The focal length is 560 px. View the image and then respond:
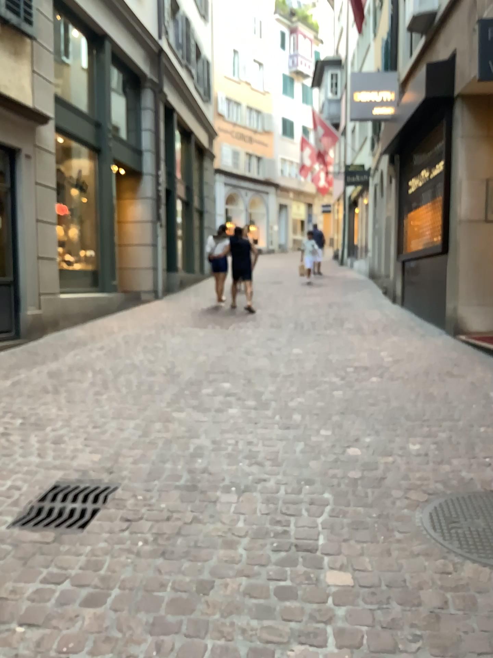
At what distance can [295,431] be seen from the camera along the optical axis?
3.64 metres

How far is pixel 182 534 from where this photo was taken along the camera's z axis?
241 centimetres

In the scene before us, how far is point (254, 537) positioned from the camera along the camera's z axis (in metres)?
2.37

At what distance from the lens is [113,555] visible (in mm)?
2273

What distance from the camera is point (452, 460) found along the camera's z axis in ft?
10.3

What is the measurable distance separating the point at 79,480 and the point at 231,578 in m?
1.24

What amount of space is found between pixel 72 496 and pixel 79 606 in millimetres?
924

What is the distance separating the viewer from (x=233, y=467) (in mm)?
3094

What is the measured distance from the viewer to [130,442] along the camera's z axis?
11.6ft

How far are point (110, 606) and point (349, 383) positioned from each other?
3170mm

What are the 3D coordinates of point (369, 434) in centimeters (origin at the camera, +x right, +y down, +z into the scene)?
(79, 72, 356)

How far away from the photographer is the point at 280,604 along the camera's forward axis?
1952 mm

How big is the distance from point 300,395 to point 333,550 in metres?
2.22

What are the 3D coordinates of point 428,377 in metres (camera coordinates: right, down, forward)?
(1.60, 0.49, 4.86)

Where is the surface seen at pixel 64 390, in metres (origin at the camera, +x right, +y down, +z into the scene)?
(-1.50, 0.57, 4.61)

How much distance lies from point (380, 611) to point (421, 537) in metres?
0.54

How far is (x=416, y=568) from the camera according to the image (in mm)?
2129
